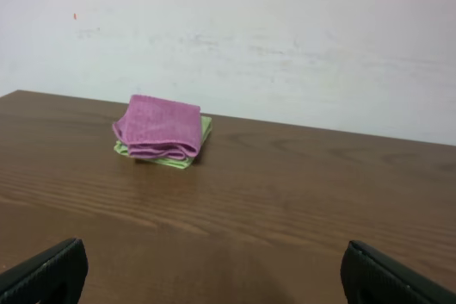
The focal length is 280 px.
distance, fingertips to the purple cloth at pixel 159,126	13.8 inches.
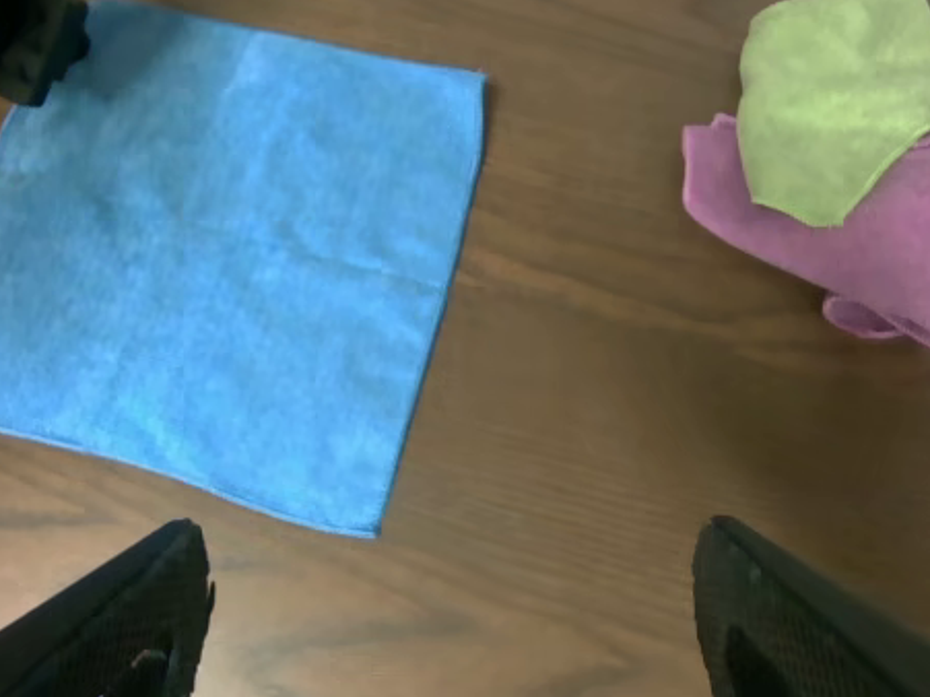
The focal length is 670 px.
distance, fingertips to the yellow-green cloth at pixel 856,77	17.6 inches.
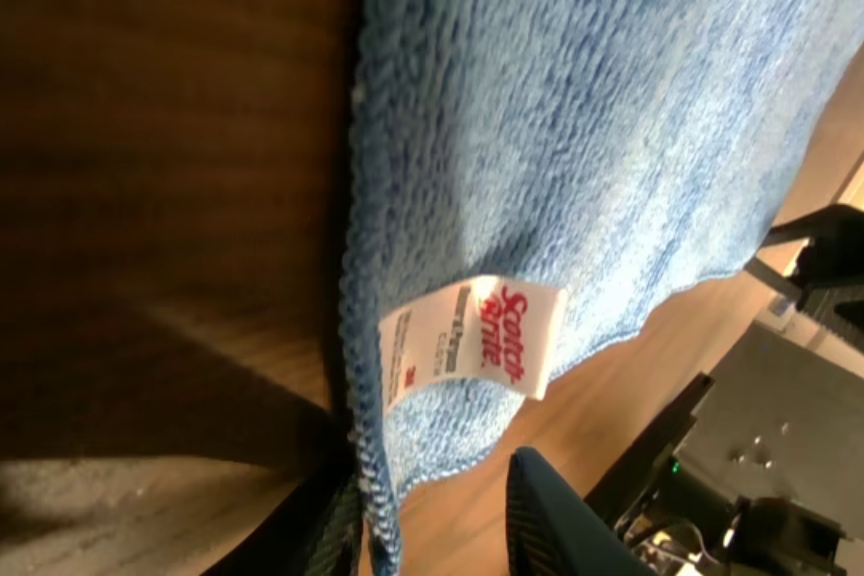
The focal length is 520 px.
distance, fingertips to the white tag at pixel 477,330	1.1 inches.
